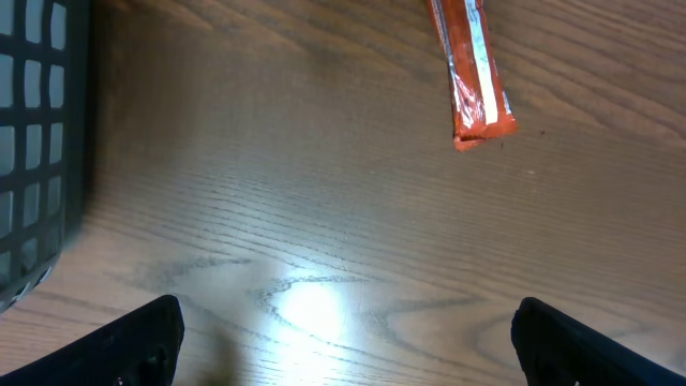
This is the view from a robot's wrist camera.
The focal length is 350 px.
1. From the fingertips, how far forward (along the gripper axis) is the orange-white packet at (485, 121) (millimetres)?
Around 206 mm forward.
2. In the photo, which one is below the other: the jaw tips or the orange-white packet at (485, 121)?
In the photo, the jaw tips are below the orange-white packet at (485, 121).
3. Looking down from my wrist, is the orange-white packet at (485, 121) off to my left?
no
